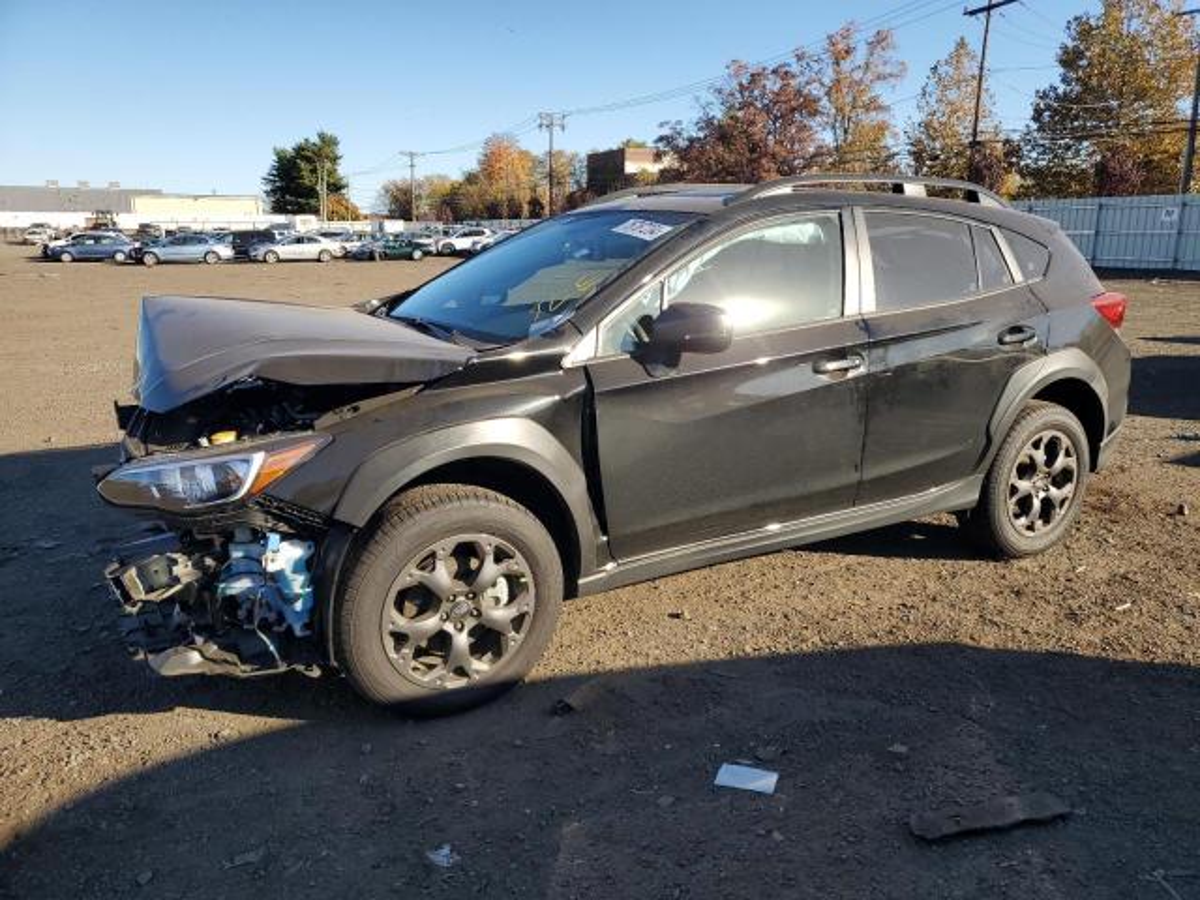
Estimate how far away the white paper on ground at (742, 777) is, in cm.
303.9
